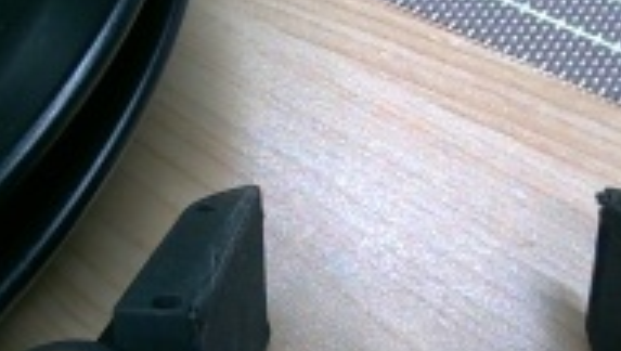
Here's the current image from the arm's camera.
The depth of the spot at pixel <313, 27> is 142 mm.
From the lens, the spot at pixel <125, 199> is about 123 mm away.
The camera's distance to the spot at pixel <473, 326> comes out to 106 mm.
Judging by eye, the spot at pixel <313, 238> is 116 mm from the camera.
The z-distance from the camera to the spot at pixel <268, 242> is 117 mm.
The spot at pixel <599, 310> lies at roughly 95 mm from the camera.
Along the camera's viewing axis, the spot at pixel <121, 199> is 123 mm out.
